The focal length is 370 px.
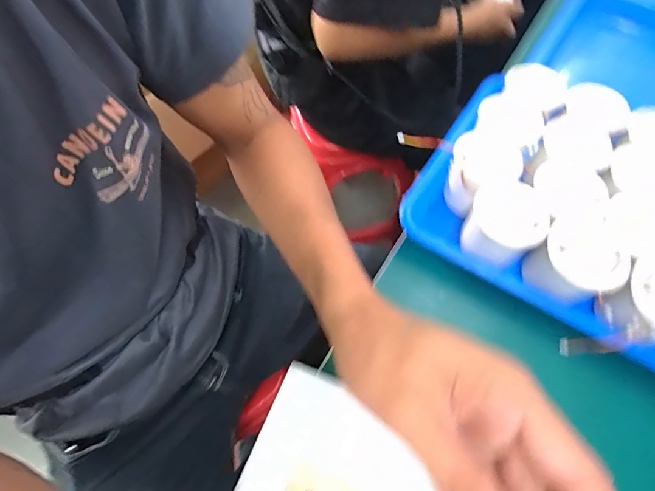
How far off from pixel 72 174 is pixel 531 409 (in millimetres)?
279

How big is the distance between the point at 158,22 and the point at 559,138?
1.093ft

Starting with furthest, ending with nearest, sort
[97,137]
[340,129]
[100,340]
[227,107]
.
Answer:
[340,129]
[100,340]
[227,107]
[97,137]

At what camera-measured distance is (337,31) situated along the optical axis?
0.468 meters

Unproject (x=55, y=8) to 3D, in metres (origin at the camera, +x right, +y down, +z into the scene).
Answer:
(-0.128, -0.111, 0.173)

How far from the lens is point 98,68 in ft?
0.661

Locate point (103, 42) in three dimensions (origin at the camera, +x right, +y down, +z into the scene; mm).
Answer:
(-120, -109, 197)

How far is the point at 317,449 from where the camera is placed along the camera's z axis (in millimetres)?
241

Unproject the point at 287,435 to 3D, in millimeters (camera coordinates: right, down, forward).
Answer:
(-26, 126, 245)

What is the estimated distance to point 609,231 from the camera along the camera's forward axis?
0.285 metres

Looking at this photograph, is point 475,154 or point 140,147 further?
point 475,154

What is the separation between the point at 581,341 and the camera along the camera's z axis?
28.5 cm

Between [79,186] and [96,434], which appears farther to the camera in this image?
[96,434]

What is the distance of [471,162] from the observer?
32.0cm

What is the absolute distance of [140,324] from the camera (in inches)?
14.43

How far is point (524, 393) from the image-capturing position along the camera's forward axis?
15.9cm

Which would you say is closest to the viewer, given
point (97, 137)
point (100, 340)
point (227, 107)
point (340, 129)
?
point (97, 137)

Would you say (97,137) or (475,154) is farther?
(475,154)

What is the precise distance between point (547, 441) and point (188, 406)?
383mm

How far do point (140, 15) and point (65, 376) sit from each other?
30.5 cm

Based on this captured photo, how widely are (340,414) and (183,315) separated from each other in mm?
222

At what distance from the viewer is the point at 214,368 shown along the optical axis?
0.430 m

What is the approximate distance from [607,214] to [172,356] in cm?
41.8
